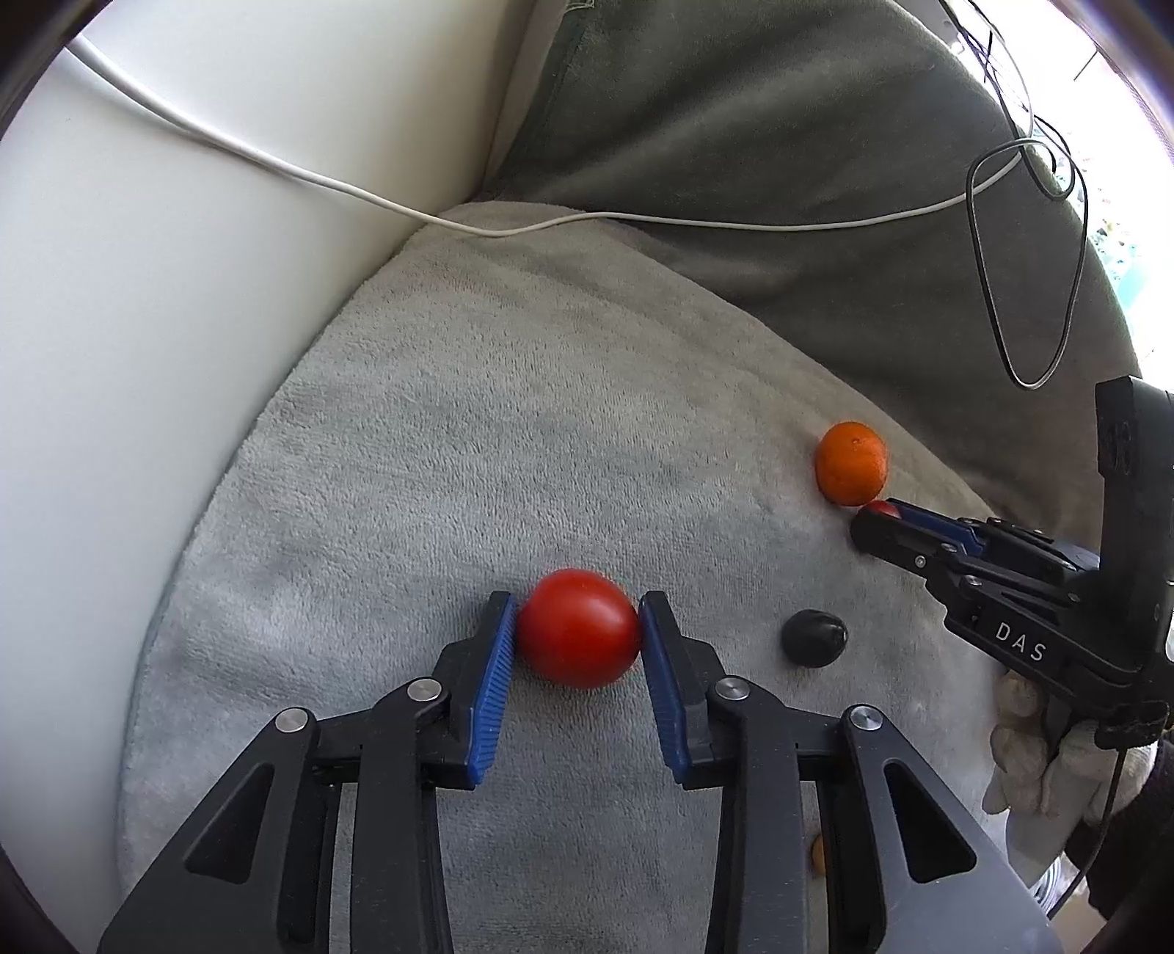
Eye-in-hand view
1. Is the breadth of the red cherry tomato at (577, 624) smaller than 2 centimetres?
No
